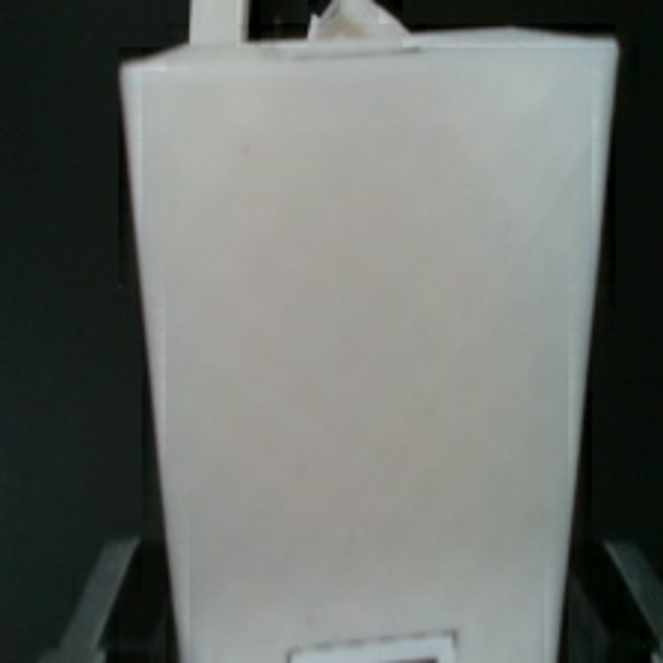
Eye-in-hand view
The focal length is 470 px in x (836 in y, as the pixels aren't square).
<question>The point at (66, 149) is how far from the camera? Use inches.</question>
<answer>8.7 in</answer>
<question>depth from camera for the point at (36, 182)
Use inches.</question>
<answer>8.7 in</answer>
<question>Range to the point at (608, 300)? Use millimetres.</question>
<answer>256 mm</answer>
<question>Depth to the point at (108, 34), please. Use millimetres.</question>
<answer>212 mm</answer>
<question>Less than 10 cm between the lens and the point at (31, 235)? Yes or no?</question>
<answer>no</answer>
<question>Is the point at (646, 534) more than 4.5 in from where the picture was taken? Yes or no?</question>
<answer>yes</answer>
